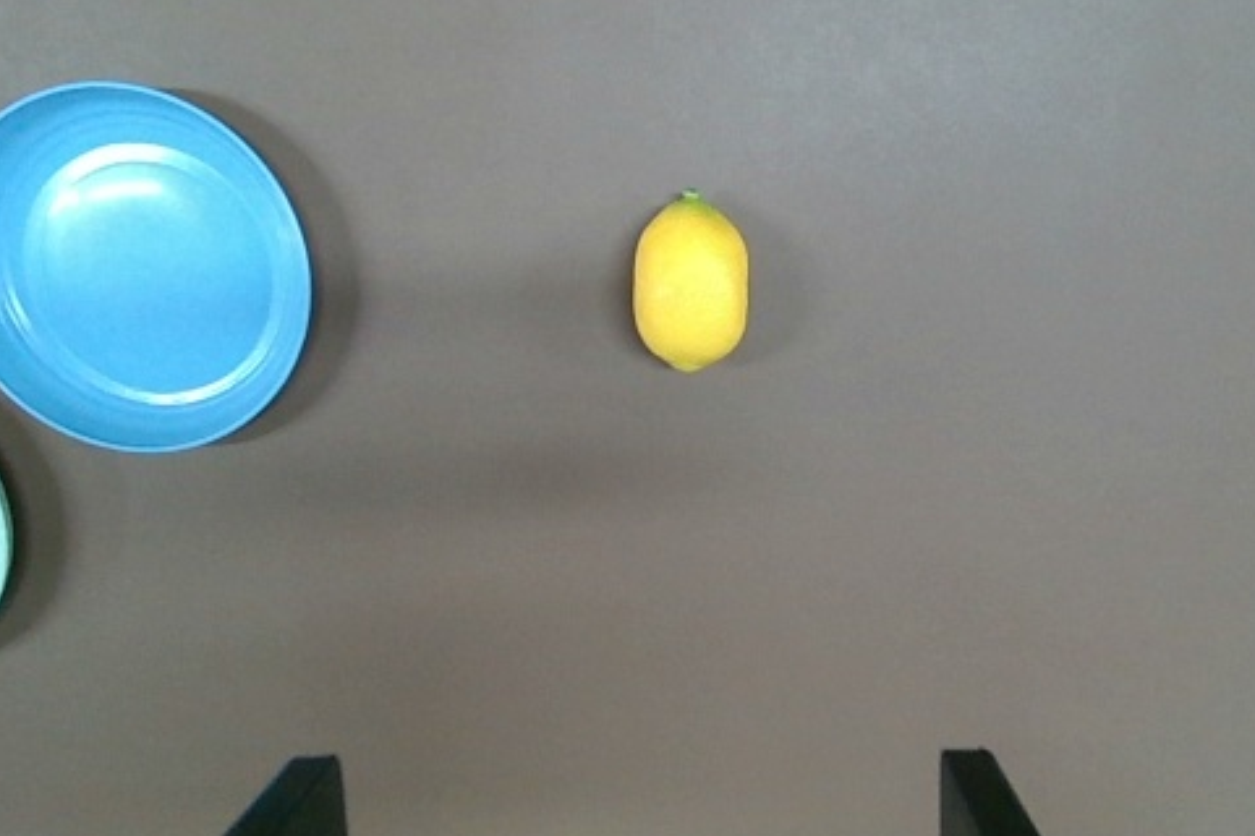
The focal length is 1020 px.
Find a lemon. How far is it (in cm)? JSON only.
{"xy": [694, 280], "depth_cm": 51.6}
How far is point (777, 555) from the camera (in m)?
0.612
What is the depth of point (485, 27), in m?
0.543
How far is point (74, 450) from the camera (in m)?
0.599
